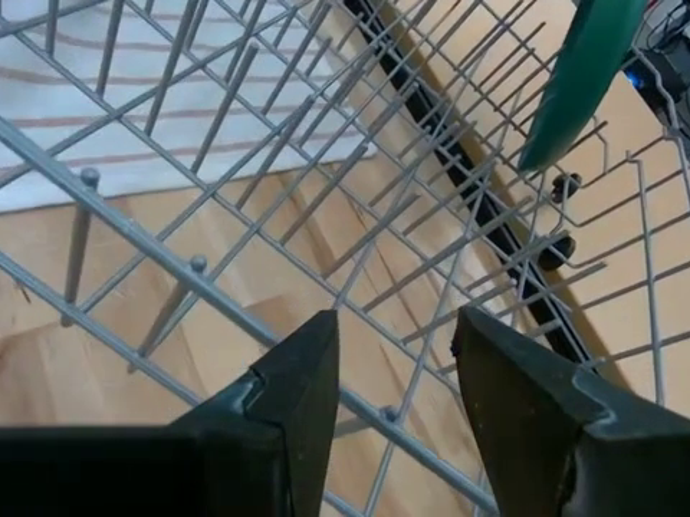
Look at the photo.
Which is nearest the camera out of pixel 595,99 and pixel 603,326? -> pixel 595,99
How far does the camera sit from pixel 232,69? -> 378 mm
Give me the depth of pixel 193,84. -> 360 mm
